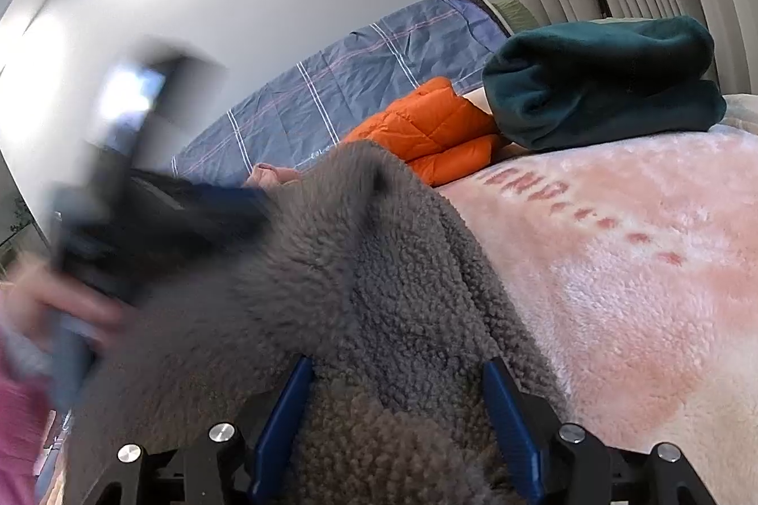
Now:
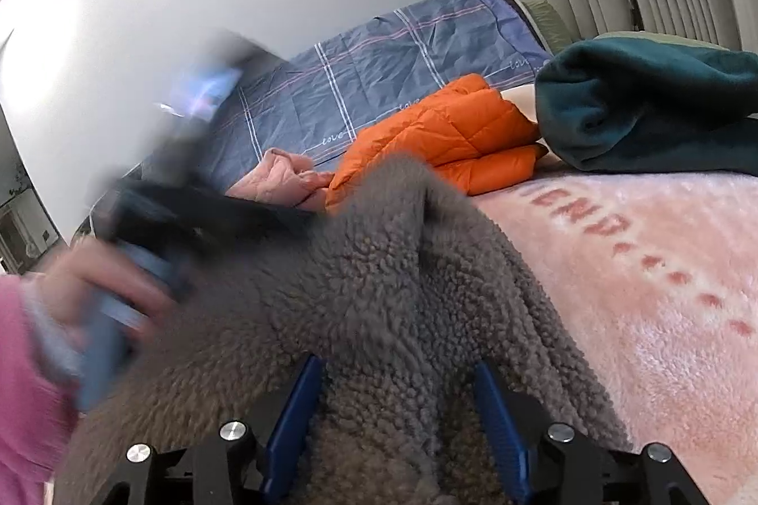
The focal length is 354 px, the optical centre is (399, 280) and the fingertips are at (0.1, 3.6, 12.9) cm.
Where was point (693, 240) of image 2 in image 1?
[624, 189]
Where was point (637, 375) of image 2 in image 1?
[568, 309]
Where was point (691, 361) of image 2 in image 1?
[620, 292]
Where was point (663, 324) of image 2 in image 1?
[593, 263]
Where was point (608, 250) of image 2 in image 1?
[546, 210]
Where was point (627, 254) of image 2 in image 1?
[562, 211]
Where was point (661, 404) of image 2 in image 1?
[592, 333]
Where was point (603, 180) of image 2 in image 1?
[552, 155]
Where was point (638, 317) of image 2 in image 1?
[568, 260]
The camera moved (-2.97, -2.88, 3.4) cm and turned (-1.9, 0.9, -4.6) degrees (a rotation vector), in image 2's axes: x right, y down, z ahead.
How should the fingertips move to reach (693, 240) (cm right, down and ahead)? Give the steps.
Same point in image 1: (624, 189)
Lens distortion: too large to triangulate
Estimated depth ~ 16.3 cm
Right of the camera ~ 18.5 cm
Down from the camera ~ -2.5 cm
Offset = (right, down, depth) - fingertips = (18.5, -2.5, 16.3) - (0.1, 3.6, 12.9) = (18.4, -6.1, 3.4) cm
Between the fingers? no
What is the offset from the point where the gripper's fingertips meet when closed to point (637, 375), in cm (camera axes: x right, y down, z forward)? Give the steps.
Same point in image 1: (568, 309)
Lens distortion: too large to triangulate
Estimated depth ~ 13.5 cm
Right of the camera ~ 11.3 cm
Down from the camera ~ 4.5 cm
Offset = (right, down, depth) - fingertips = (11.3, 4.5, 13.5) - (0.1, 3.6, 12.9) = (11.2, 0.9, 0.6) cm
Between the fingers? no
